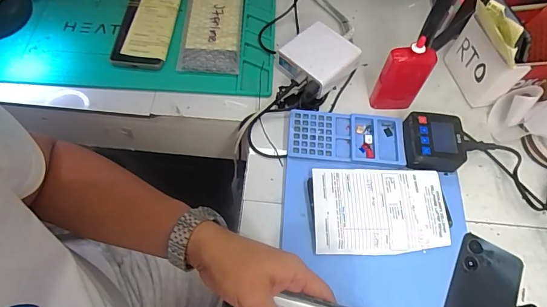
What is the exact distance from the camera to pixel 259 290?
13.27 inches

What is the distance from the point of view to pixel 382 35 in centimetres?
59.2

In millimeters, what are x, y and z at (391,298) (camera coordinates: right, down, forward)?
(128, 157, 408)

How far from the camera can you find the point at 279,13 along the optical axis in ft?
1.981

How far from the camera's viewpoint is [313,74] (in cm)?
50.8

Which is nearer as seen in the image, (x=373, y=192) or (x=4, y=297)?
(x=4, y=297)

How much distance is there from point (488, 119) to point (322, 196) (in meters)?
0.285

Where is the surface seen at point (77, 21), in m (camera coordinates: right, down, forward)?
(-0.304, -0.205, 0.584)

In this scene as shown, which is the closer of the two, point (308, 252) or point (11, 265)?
point (11, 265)

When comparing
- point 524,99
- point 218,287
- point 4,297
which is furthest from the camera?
point 524,99

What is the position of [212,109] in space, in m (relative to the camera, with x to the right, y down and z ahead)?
(-0.084, -0.061, 0.519)

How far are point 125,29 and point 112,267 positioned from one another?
359mm

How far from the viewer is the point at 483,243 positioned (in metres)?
0.440

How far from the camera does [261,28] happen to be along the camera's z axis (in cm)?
58.7

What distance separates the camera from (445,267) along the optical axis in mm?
425

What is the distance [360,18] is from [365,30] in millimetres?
24

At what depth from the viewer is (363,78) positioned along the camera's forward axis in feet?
1.849

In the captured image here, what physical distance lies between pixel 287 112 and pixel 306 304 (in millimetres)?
253

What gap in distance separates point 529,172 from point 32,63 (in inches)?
27.54

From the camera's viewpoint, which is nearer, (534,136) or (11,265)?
(11,265)

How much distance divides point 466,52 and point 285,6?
27.9 centimetres

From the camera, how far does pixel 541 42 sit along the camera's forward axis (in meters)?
0.508

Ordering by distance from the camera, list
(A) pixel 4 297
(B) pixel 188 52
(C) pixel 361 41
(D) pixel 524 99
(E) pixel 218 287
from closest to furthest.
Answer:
(A) pixel 4 297 → (E) pixel 218 287 → (D) pixel 524 99 → (B) pixel 188 52 → (C) pixel 361 41
